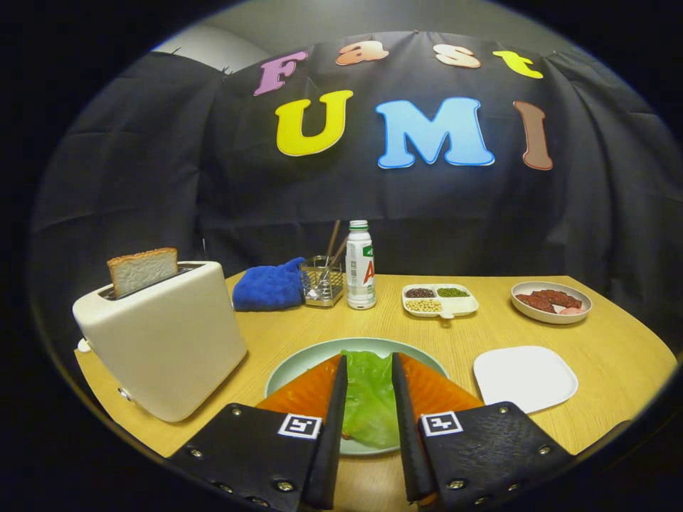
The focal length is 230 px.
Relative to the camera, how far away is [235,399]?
22.0 centimetres

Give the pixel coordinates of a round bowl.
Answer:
(551, 301)

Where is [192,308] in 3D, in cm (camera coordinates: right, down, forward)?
(-17.2, 6.4, 21.9)

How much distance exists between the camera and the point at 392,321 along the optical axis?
43.0 cm

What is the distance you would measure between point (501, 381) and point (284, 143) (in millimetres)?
998

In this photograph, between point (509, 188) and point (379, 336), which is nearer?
point (379, 336)

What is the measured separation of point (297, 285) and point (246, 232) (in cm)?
53.3

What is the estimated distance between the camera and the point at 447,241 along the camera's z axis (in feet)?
2.200

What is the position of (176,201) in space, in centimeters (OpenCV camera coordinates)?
(-79.2, -30.0, 87.4)

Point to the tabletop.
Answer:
(620, 341)

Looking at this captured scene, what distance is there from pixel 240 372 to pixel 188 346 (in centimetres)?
11.4

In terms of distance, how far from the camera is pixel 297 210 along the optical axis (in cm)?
82.5

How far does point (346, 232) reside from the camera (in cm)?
77.2

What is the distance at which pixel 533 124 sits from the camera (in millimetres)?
459

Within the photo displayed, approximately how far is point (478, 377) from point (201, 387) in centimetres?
34.5

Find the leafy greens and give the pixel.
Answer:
(368, 398)

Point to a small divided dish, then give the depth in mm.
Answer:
[440, 300], 467 mm

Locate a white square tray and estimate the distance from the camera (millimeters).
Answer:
(526, 377), 187 millimeters

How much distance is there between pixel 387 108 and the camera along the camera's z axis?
0.639 meters

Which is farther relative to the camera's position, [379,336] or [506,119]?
[506,119]

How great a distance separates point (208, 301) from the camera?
25.0cm

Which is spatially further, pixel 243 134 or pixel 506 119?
pixel 243 134

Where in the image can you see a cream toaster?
(161, 341)
